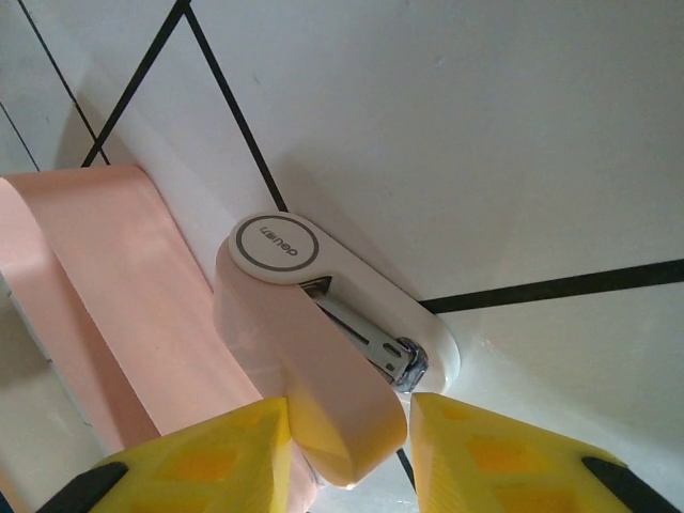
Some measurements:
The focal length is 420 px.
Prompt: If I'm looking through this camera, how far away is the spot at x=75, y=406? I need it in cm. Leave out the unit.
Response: 64.0

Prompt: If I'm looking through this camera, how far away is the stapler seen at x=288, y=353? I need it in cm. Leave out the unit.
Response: 8.8

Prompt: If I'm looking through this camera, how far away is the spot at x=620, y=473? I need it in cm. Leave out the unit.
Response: 5.8

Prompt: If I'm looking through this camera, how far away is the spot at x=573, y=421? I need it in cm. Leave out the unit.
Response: 9.2

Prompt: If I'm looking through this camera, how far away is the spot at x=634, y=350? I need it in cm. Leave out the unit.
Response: 7.7

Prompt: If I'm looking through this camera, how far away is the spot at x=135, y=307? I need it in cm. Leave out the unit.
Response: 14.8

